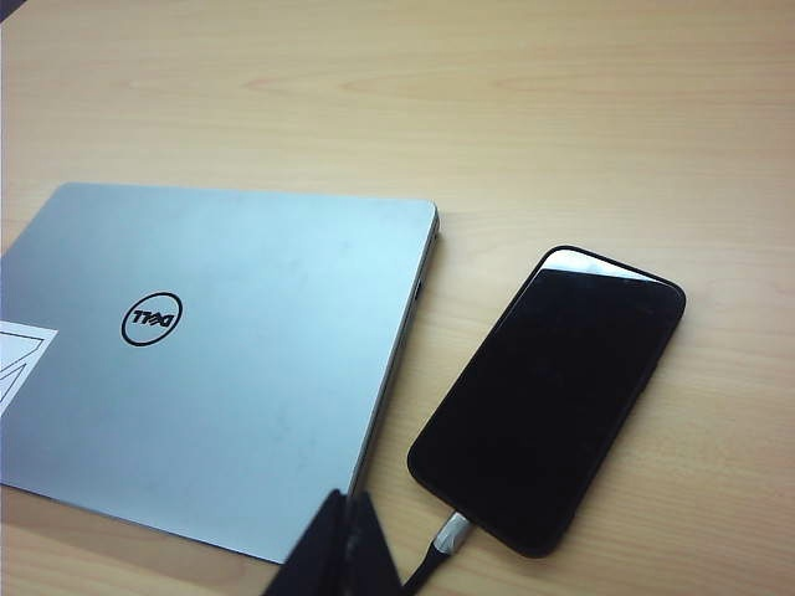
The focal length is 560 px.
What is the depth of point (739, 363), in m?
0.285
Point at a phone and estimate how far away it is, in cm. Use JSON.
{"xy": [512, 447], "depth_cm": 27.3}
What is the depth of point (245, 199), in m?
0.406
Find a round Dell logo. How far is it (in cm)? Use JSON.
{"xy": [150, 319], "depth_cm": 35.7}
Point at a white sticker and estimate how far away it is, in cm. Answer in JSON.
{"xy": [22, 342], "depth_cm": 36.9}
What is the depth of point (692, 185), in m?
0.358
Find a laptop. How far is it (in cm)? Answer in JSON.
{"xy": [219, 329], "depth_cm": 34.1}
